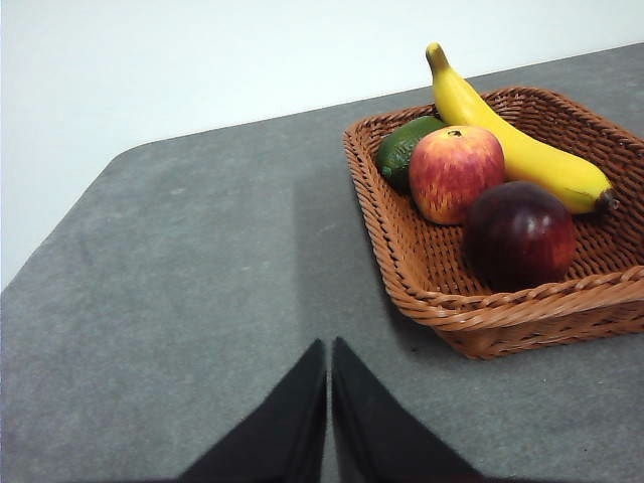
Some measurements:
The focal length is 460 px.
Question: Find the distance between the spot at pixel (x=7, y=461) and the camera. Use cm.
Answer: roughly 25.4 cm

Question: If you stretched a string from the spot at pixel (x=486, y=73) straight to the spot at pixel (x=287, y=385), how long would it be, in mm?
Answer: roughly 720 mm

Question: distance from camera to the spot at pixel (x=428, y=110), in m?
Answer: roughly 0.432 m

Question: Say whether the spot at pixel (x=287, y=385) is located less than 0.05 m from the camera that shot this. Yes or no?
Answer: no

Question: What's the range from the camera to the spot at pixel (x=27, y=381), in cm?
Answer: roughly 30.5 cm

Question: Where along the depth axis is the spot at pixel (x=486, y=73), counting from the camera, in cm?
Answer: roughly 70.6 cm

